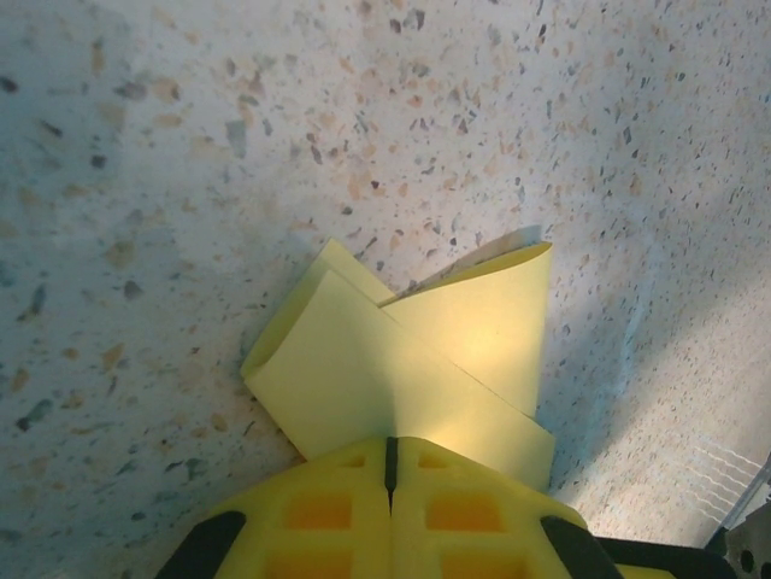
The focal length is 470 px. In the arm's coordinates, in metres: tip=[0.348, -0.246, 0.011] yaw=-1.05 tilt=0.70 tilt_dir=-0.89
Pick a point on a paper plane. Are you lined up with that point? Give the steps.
Paper plane: pixel (396, 361)
Going straight down, the gripper lands at: (384, 455)
Error right in the picture ≈ 0.001 m
Error up in the picture ≈ 0.022 m
Picture right, in the arm's axes = (cos(yaw), sin(yaw)) = (cos(-1.05), sin(-1.05)) = (0.498, -0.867)
Picture up, in the arm's axes = (-sin(yaw), cos(yaw)) = (0.867, 0.498)
Move = error right × picture right + error up × picture up = 0.001 × (0.498, -0.867) + 0.022 × (0.867, 0.498) = (0.020, 0.010) m
Goal = tip + move = (0.348, -0.246) + (0.020, 0.010) = (0.368, -0.236) m
Length of the move = √(0.020² + 0.010²) = 0.022 m
Lined up (within 0.02 m)? 0.022 ≥ 0.02, so no
